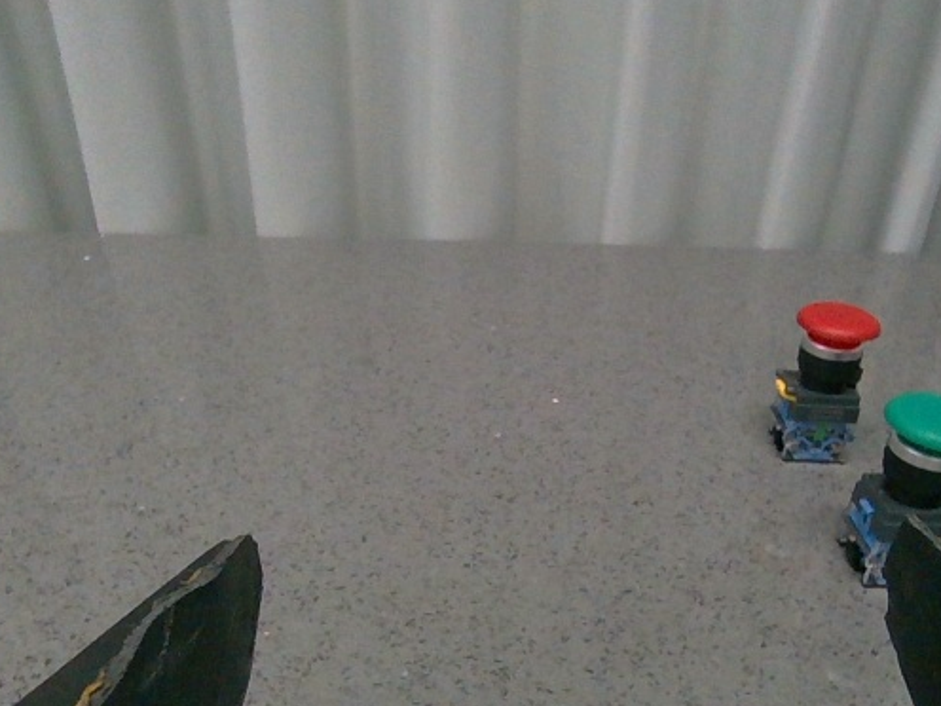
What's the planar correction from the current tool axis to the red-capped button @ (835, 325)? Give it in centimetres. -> The in-plane displacement from the gripper axis to the red-capped button @ (835, 325) amounts to 15.4 centimetres right and 8.1 centimetres down.
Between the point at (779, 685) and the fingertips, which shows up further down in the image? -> The point at (779, 685) is further down in the image.
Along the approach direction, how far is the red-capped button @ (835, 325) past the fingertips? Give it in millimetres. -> Along the tool axis, the red-capped button @ (835, 325) sits beyond the tool tip by 247 millimetres.
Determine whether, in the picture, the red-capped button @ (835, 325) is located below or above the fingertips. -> The red-capped button @ (835, 325) appears above the fingertips in the picture.
